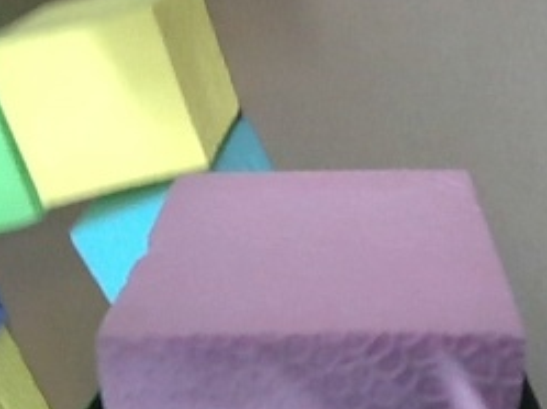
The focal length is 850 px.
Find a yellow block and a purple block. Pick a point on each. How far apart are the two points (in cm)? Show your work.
Yellow block: pixel (110, 80), depth ≈ 28.4 cm
Purple block: pixel (310, 344), depth ≈ 11.9 cm
Offset in the image plane ≈ 8.9 cm
Depth offset = 28.4 − 11.9 = 16.5 cm
Straight-line distance = √(offset in the image plane² + depth offset²) = √(8.9² + 16.5²) = 18.7 cm
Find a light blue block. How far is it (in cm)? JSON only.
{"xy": [110, 236], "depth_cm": 30.4}
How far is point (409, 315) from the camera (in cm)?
12.4
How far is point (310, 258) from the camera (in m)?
0.140
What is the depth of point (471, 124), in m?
0.345
